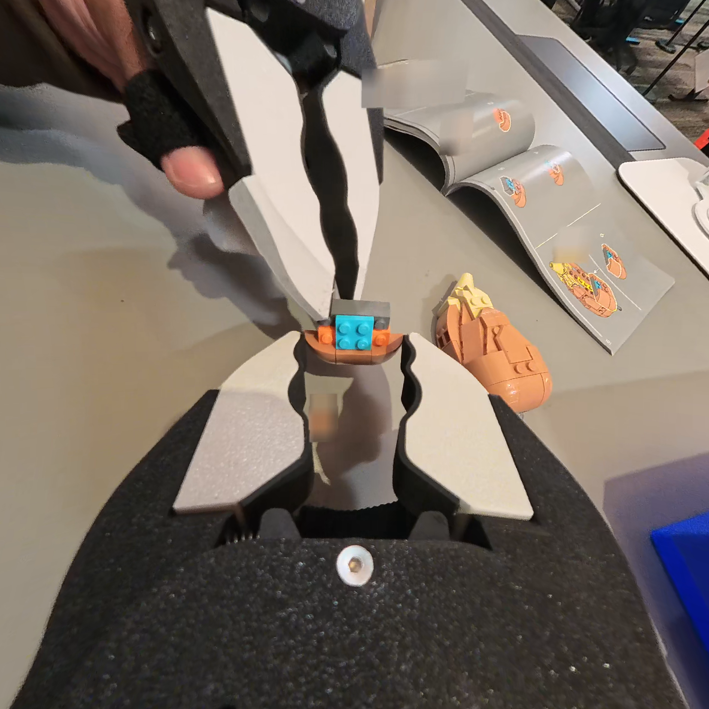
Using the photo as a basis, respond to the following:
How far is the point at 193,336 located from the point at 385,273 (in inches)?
5.03

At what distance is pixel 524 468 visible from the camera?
7.1 cm

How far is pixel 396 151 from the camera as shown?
27.1cm

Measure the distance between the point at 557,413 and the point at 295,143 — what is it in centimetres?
20.6

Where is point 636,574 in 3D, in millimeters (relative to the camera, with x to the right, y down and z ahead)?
(150, 117, 160)

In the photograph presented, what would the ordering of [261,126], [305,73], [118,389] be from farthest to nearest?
[118,389] → [305,73] → [261,126]

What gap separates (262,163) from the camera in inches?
3.70

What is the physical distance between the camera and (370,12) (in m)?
0.297

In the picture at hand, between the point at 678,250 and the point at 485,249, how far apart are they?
219mm

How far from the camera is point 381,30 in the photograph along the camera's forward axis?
14.28 inches

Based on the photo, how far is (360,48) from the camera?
0.125 metres

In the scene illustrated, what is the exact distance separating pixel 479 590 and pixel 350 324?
0.097m

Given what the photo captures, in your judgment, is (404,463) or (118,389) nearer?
(404,463)

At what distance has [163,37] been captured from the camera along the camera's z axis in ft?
0.251

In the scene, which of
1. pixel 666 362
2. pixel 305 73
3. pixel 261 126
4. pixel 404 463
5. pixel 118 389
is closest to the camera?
pixel 404 463

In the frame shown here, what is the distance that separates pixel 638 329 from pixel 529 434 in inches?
9.49

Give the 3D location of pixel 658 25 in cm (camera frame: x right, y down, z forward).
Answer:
(258.0, -279.3, 254.8)

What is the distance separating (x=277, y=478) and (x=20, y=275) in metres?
0.199

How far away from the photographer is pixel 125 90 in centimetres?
9.3

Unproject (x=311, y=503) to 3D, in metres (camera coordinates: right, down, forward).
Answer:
(-0.021, 0.071, 0.144)

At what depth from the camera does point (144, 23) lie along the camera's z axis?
3.15 inches

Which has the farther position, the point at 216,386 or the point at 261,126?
the point at 216,386

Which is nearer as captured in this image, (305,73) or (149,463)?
(149,463)
